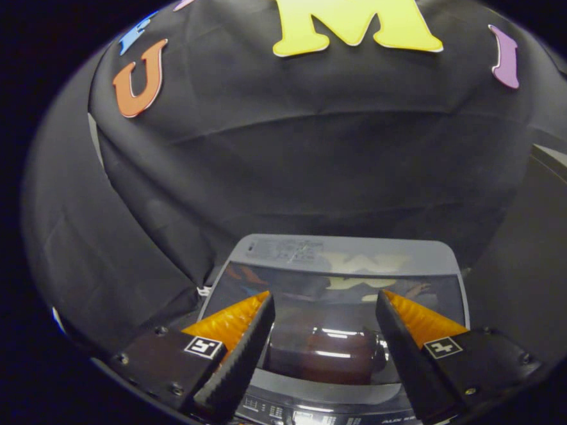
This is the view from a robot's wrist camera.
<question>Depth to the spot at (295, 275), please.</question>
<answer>Its depth is about 26.7cm.</answer>
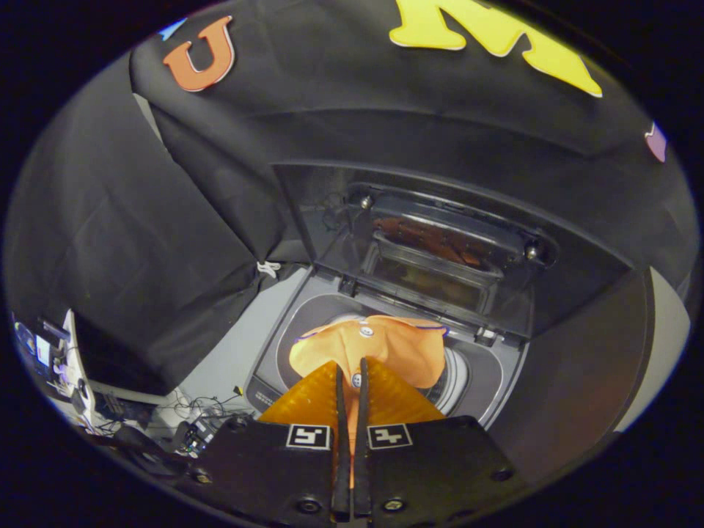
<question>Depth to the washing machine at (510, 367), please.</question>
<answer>Its depth is about 23.8cm.</answer>
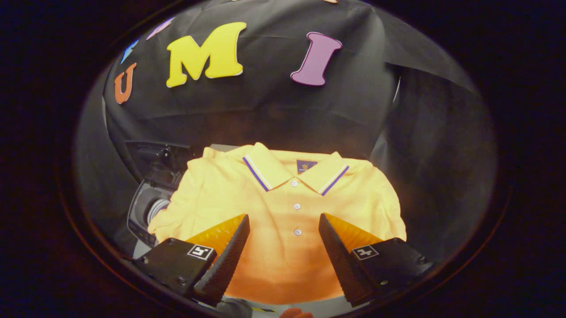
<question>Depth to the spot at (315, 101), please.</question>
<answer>Its depth is about 50.8cm.</answer>
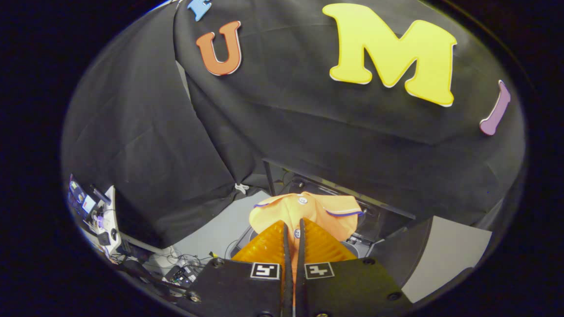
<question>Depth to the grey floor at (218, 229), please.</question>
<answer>Its depth is about 111.3cm.</answer>
